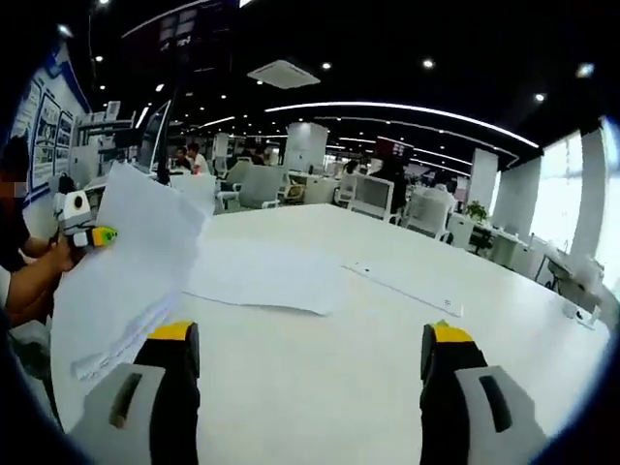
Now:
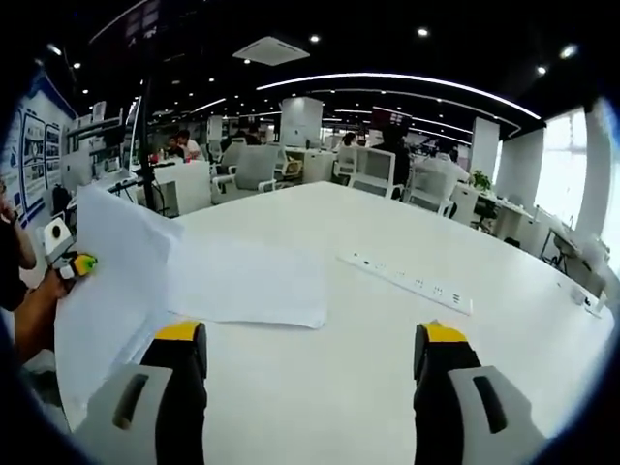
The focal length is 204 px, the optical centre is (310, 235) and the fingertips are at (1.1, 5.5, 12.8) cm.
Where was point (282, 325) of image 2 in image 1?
[294, 311]
